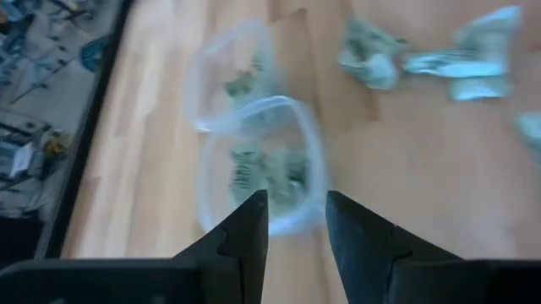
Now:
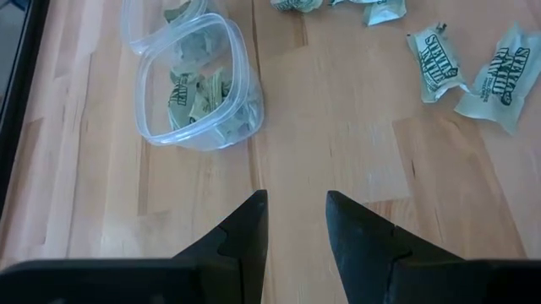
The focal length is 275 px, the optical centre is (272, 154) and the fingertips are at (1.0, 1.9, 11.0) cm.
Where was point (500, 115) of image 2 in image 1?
out of view
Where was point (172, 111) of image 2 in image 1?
[236, 195]
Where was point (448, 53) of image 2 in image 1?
out of view
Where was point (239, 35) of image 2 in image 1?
[311, 119]
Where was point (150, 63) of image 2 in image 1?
[213, 143]
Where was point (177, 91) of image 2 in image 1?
[239, 173]
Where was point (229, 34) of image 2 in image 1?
[300, 119]
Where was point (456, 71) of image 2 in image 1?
out of view
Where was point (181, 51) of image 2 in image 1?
[244, 129]
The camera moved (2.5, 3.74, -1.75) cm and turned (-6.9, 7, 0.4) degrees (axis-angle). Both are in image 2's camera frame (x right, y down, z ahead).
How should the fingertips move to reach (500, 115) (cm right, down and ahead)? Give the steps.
In image 1: out of view, so can't triangulate
Depth by eye: about 14.6 cm
Right of the camera: about 12.3 cm
Down from the camera: about -2.1 cm
From the fingertips = (right, down, depth) - fingertips = (12.3, -2.1, 14.6) - (1.0, 1.9, 11.0) = (11.3, -4.0, 3.6) cm
Between the fingers? no
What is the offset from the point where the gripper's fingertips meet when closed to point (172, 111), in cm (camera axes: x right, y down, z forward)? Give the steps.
In image 1: (236, 195)
Lens distortion: small
With the camera's turn undone = (236, 195) rotated by (6.9, -7, -0.4) degrees = (202, 162)
Disparity in y = 162 - 111 = 51 px
Pixels from centre = 162 - 154 = 8 px
Depth = (focal length * move down - pixels from centre * move ahead) / disparity = (275 * 3.74 - 8 * (-1.75)) / 51 = (1028.5 - (-14)) / 51 = 1042.5 / 51 = 20.4 cm
Right of the camera = (x - centre x) * depth / focal length = (172 - 272) * 20.4 / 275 = -7.4 cm
Down from the camera = (y - centre y) * depth / focal length = (111 - 154) * 20.4 / 275 = -3.2 cm
From the fingertips = (right, down, depth) - fingertips = (-7.4, -3.2, 20.4) - (1.0, 1.9, 11.0) = (-8.4, -5.1, 9.4) cm
Between the fingers? no
